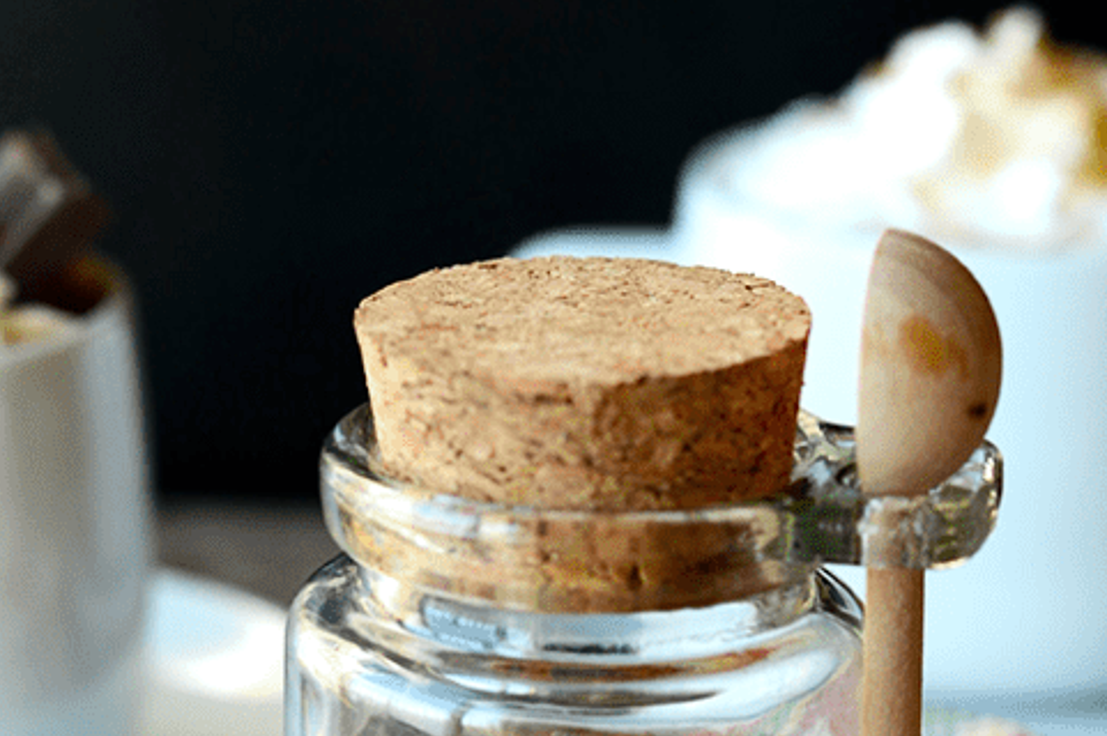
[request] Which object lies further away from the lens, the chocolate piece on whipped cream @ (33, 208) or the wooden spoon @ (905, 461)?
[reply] the chocolate piece on whipped cream
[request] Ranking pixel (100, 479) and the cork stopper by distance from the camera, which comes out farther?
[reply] pixel (100, 479)
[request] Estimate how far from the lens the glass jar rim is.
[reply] 384 millimetres
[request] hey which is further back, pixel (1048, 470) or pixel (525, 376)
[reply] pixel (1048, 470)
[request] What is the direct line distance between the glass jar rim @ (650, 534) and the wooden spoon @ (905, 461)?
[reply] 27 millimetres
